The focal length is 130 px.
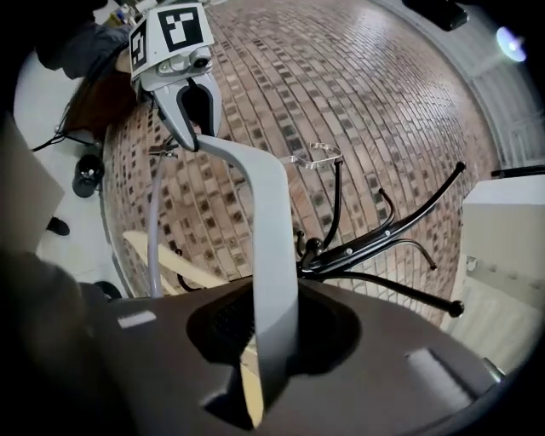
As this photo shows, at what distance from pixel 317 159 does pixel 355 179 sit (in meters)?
0.163

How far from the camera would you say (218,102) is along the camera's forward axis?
15.4 centimetres

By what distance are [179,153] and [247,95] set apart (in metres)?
0.399

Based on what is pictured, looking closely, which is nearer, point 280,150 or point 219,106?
point 219,106

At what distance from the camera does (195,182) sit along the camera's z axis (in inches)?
18.70

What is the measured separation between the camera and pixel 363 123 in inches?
16.01

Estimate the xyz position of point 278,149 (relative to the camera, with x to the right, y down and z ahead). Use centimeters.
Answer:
(1.6, -24.2, 44.5)

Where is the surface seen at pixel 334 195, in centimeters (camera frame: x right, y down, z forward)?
(21.7, -7.1, 44.0)

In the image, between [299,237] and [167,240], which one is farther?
[167,240]

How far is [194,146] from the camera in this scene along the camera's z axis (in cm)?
15.3

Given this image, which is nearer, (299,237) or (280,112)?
(299,237)

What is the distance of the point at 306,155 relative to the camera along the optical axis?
0.439m

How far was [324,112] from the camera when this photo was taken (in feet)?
1.376

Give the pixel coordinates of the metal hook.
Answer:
(312, 164)

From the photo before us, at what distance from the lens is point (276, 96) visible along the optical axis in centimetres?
43.1

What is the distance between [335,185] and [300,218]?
214 mm

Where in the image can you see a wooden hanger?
(167,261)

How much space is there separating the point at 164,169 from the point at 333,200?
0.750 metres

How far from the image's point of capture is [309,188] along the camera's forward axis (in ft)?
1.465
